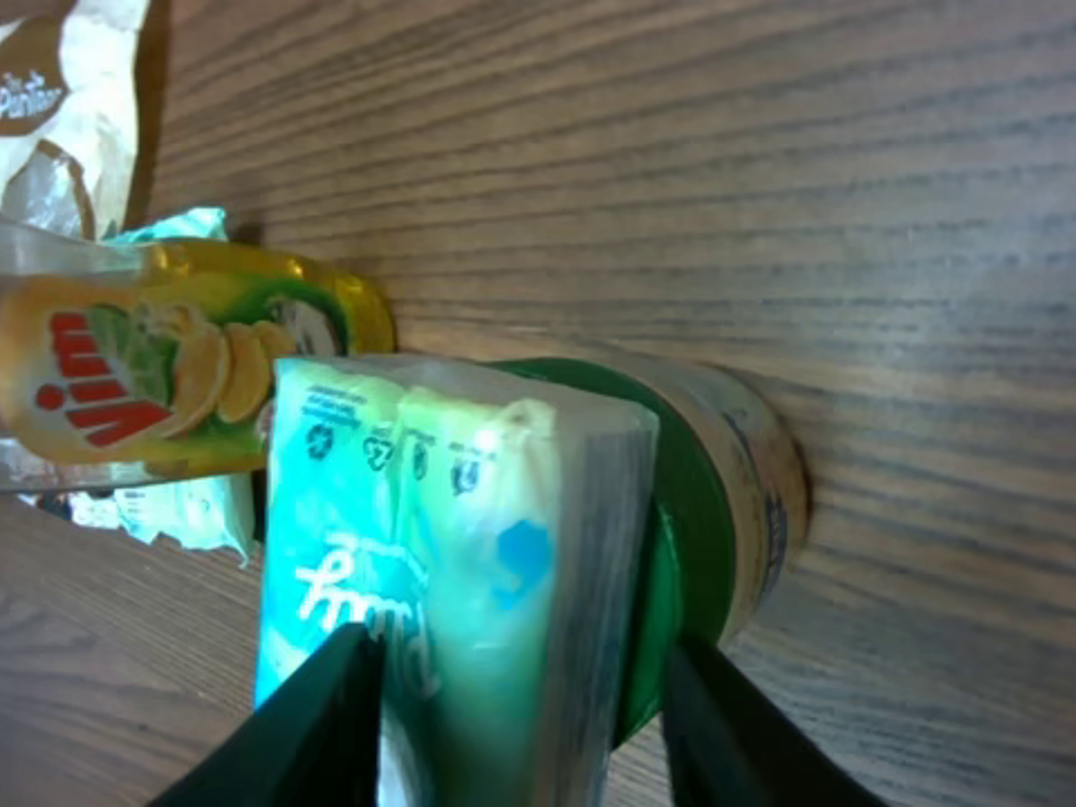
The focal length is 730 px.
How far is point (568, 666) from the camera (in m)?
0.086
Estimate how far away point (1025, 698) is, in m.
0.148
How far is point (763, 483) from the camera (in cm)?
13.8
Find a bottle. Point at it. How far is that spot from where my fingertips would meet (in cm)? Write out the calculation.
Where the fingertips would meet: pixel (538, 667), depth ≈ 9.5 cm
Bottle: pixel (50, 362), depth ≈ 14.7 cm
Forward = object depth - fingertip depth = 14.7 - 9.5 = 5.2 cm
Right of the fingertips ≈ -9.9 cm
Down from the fingertips ≈ -4.3 cm
Straight-line distance = √(forward² + right² + down²) = √(5.2² + (-9.9)² + (-4.3)²) = 12.0 cm
